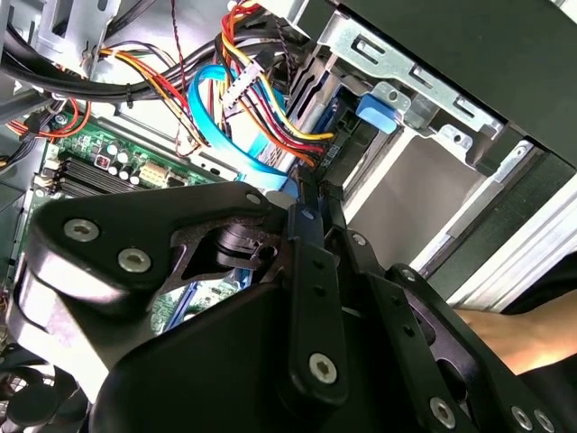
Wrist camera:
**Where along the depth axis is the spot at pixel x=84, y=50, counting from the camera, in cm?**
about 22.1 centimeters

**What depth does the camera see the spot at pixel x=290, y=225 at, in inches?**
about 4.5 inches

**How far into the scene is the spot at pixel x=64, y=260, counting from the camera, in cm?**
about 6.3 centimeters

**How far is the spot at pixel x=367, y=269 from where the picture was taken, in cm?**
about 11.2 centimeters

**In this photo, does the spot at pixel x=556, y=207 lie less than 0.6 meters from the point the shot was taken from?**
yes

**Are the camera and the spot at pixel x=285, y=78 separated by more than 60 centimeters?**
no

